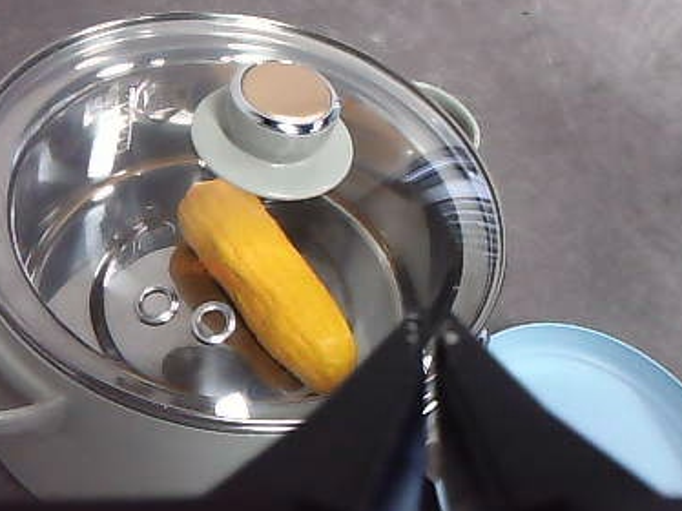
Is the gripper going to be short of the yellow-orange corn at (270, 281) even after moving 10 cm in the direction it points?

yes

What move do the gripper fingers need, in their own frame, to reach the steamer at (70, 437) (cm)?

left: 13.4, down: 13.0 and forward: 14.1

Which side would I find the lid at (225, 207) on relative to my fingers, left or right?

left

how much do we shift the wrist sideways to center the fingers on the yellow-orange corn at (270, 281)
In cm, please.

left: 7.9

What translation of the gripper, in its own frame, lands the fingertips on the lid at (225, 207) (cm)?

left: 10.6, down: 9.5 and forward: 27.7

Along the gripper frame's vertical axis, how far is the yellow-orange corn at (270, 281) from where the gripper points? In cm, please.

down: 12.3

